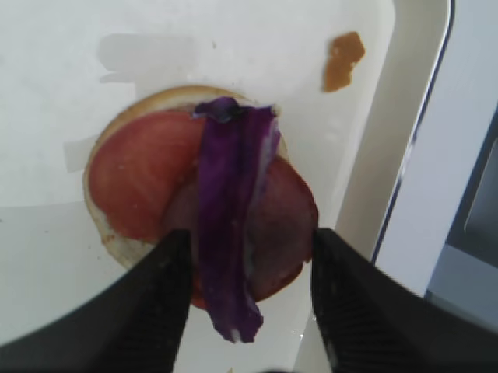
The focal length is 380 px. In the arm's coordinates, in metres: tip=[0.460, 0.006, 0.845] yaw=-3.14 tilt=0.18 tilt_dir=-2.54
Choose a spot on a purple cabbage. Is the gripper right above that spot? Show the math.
Purple cabbage: pixel (241, 136)
Where the gripper would land: (246, 238)
Error right in the picture ≈ -0.001 m
Error up in the picture ≈ 0.036 m
Picture right, in the arm's axes = (cos(yaw), sin(yaw)) = (cos(-3.14), sin(-3.14)) = (-1.000, -0.002)
Picture up, in the arm's axes = (-sin(yaw), cos(yaw)) = (0.002, -1.000)
Move = error right × picture right + error up × picture up = -0.001 × (-1.000, -0.002) + 0.036 × (0.002, -1.000) = (0.001, -0.036) m
New position = tip + move = (0.460, 0.006) + (0.001, -0.036) = (0.461, -0.030) m
Distance to move = √(0.001² + (-0.036)²) = 0.036 m
Lined up (within 0.02 m)? 0.036 ≥ 0.02, so no
